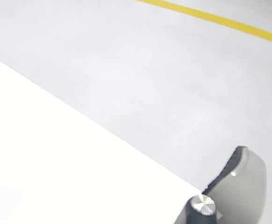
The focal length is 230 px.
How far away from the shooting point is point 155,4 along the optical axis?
1.88m

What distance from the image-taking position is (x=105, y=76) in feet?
4.46

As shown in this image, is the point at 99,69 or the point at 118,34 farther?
the point at 118,34

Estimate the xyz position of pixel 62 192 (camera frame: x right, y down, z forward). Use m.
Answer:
(-0.120, 0.129, 0.337)

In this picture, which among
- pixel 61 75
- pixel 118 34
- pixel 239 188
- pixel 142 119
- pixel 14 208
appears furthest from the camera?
pixel 118 34

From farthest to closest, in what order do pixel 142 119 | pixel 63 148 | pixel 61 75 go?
pixel 61 75, pixel 142 119, pixel 63 148

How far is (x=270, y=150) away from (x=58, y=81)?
115.8 centimetres

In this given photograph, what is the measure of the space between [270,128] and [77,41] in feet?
4.12

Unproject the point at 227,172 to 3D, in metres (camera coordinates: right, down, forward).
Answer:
(0.036, 0.024, 0.093)

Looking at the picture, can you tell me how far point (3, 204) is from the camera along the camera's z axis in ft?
1.04

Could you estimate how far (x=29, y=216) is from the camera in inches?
12.21

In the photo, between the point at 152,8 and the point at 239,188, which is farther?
the point at 152,8

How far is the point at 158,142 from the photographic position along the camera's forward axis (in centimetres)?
109.9

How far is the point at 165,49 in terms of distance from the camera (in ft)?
5.04

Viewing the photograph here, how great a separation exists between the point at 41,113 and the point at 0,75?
0.17m

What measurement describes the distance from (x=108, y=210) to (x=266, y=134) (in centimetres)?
106.2

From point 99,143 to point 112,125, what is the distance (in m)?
0.76

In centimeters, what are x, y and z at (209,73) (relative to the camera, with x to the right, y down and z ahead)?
(41.3, -22.3, 141.0)

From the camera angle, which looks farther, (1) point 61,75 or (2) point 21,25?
(2) point 21,25

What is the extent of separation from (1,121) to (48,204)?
0.21 meters

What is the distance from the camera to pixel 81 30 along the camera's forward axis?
163.1 centimetres

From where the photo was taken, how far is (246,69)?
144.2cm

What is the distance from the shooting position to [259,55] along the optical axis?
1527mm
